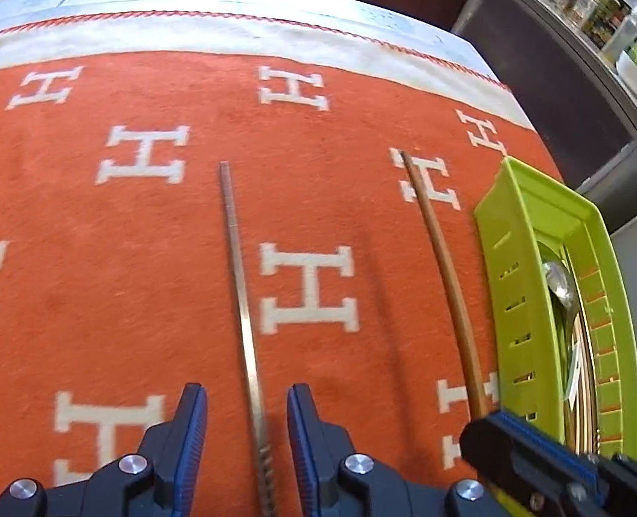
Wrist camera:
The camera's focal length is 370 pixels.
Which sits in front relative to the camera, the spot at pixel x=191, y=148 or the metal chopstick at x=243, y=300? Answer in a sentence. In the depth comparison of the spot at pixel x=191, y=148 and the metal chopstick at x=243, y=300, the closer one is the metal chopstick at x=243, y=300.
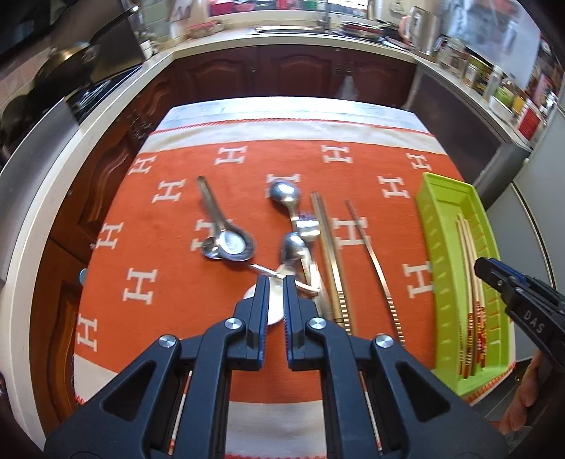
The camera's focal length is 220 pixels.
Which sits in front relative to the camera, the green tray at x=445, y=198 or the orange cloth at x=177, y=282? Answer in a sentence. In the depth comparison of the green tray at x=445, y=198 and the orange cloth at x=177, y=282, the closer one is the orange cloth.
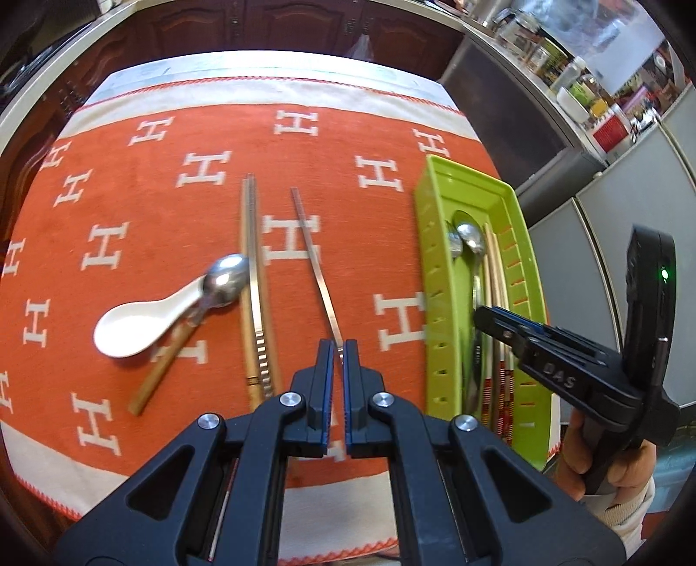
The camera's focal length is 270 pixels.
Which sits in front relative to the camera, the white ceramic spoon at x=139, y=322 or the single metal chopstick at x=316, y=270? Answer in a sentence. In the depth comparison of the white ceramic spoon at x=139, y=322 and the single metal chopstick at x=316, y=270, the closer one is the white ceramic spoon.
